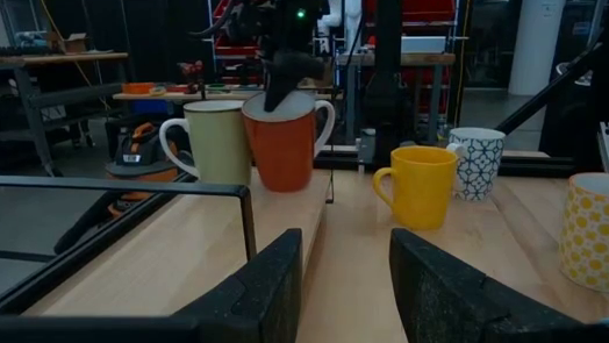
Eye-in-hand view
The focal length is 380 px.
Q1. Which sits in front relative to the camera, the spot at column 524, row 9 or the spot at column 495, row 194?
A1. The spot at column 495, row 194.

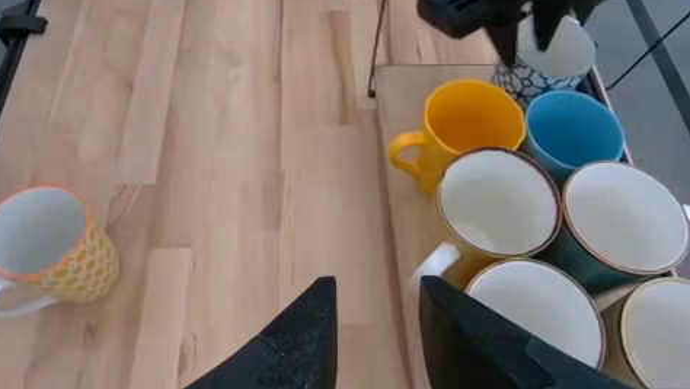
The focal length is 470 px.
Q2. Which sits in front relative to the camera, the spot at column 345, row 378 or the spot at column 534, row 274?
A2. The spot at column 534, row 274.

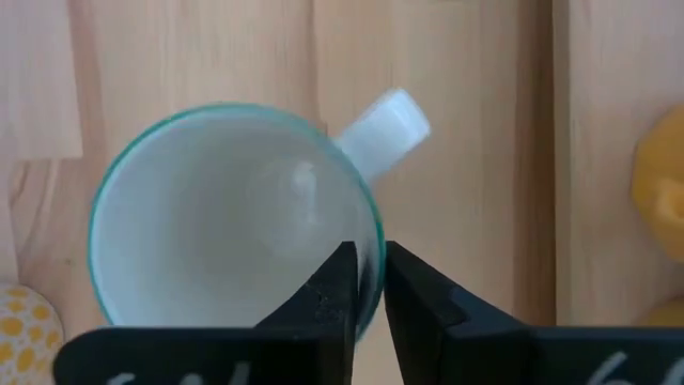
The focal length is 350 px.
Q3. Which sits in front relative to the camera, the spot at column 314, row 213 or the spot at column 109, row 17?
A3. The spot at column 314, row 213.

